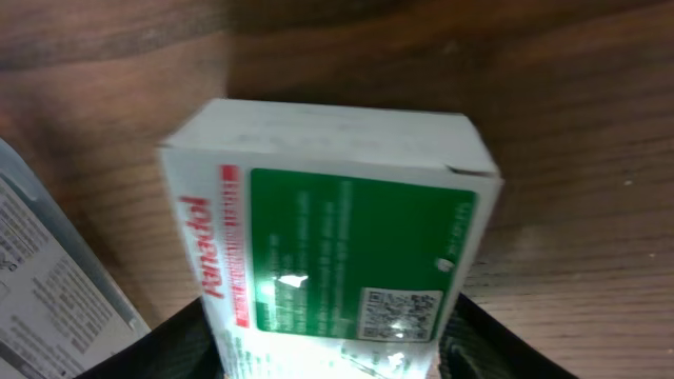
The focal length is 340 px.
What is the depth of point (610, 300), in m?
0.086
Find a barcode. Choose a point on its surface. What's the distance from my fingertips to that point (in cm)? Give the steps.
Where the fingertips would meet: at (333, 313), depth ≈ 9.5 cm
Barcode: at (398, 312), depth ≈ 6.3 cm
Ahead = object depth − fingertip depth = 6.3 − 9.5 = -3.2 cm
Right of the fingertips ≈ 1.2 cm
Down from the fingertips ≈ -1.2 cm
Total distance = √(ahead² + right² + down²) = √((-3.2)² + 1.2² + (-1.2)²) = 3.6 cm
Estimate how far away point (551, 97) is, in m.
0.062
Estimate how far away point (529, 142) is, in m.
0.067
